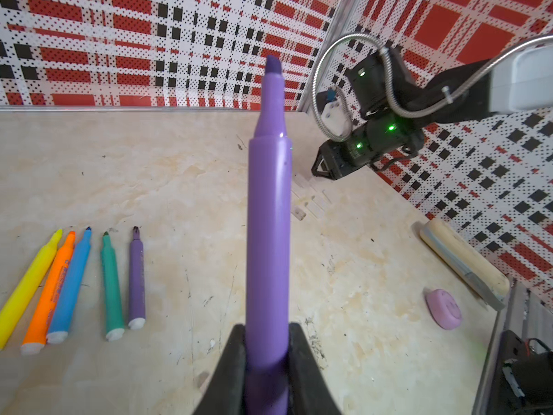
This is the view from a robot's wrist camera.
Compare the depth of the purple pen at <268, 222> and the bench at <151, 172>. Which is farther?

the bench

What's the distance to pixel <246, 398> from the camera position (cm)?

6 centimeters

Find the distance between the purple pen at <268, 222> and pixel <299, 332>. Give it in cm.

4 centimeters

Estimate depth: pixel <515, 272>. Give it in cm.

58 centimeters

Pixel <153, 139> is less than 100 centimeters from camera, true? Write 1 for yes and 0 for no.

1

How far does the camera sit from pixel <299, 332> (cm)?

7 centimeters

